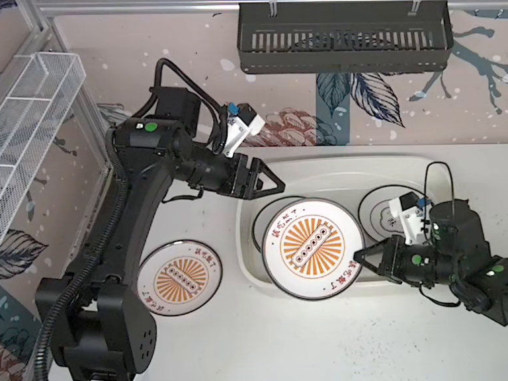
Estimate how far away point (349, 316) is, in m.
0.949
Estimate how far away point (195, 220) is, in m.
1.106
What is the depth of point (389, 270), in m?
0.720
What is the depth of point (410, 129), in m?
1.227
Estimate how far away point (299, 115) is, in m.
1.202
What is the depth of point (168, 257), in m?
1.029
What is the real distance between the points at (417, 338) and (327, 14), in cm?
65.4
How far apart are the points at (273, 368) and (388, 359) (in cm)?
21.5
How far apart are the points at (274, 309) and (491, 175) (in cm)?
64.4
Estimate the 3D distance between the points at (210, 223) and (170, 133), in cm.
51.7
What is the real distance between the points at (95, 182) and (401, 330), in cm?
84.8
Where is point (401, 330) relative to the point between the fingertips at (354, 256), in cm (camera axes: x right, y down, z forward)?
10.0, 15.6, 10.4
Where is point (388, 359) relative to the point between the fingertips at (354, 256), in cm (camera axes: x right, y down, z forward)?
6.9, 20.1, 7.4
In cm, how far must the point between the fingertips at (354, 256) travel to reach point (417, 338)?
23.2
